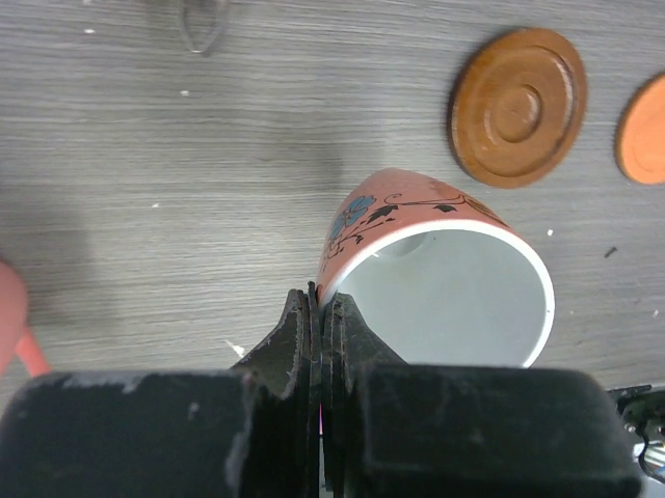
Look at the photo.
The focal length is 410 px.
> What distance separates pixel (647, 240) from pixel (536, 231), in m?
They're about 0.129 meters apart.
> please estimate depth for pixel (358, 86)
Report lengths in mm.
Roughly 265 millimeters from the viewpoint.
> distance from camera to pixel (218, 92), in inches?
Its depth is about 9.7 inches.
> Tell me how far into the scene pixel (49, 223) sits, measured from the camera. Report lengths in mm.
It's about 250 millimeters away.
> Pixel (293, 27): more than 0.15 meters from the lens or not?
Yes.
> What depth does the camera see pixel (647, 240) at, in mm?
Pixel (647, 240) sits about 380 millimeters away.
